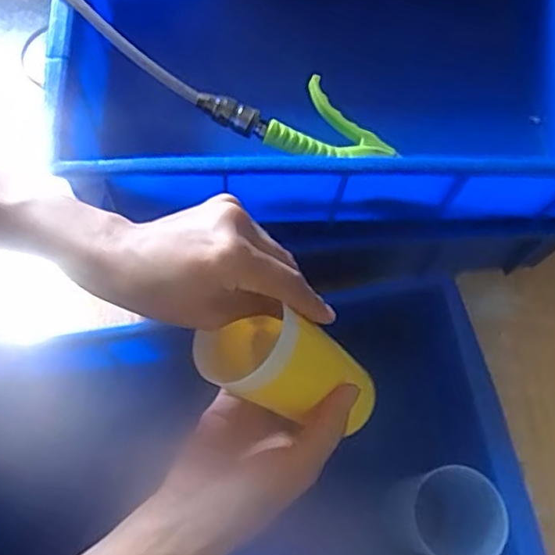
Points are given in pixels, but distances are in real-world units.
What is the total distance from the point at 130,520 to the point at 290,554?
7.97 inches

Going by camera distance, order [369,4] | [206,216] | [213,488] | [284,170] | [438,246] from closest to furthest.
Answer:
[206,216] < [213,488] < [284,170] < [438,246] < [369,4]

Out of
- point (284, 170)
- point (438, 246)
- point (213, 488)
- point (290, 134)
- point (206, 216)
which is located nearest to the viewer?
point (206, 216)

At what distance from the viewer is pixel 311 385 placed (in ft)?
1.230

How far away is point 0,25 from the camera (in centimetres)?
154.0

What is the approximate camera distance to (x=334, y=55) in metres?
0.618

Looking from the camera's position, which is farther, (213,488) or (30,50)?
(30,50)

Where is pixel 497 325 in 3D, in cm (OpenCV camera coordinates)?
(19.9, 4.2, 57.8)

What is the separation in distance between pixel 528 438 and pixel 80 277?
16.48 inches

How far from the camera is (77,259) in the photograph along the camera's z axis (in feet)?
1.118

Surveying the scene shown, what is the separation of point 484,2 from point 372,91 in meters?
0.138

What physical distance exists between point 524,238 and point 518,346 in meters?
0.120

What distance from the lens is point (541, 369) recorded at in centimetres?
57.3

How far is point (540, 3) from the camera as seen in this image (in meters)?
0.499

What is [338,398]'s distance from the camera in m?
0.379

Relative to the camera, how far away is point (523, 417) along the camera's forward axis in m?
0.565

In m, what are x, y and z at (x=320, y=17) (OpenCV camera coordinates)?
(0.044, -0.261, 0.600)

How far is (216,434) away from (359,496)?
16.6 centimetres

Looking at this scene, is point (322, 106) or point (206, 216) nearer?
point (206, 216)

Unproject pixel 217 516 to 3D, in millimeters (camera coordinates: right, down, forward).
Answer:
(-33, 129, 346)

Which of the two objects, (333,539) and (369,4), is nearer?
(333,539)

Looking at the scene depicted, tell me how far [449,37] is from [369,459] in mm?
381

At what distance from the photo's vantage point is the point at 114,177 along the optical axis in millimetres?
403
